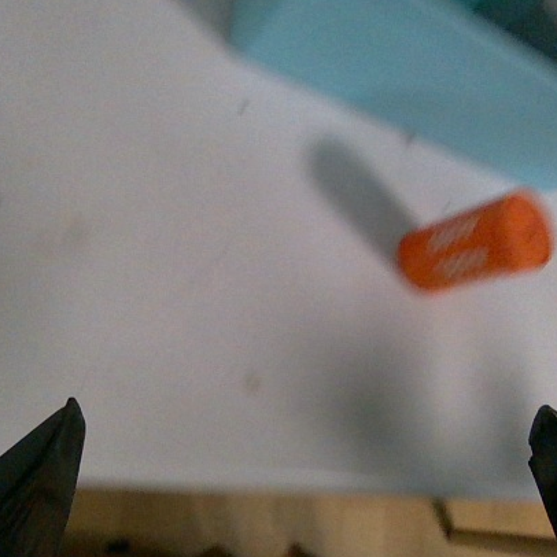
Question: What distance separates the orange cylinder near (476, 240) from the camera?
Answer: 30.5 cm.

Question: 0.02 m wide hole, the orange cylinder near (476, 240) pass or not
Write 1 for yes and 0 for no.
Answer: 0

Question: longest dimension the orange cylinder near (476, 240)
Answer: 9.1 cm.

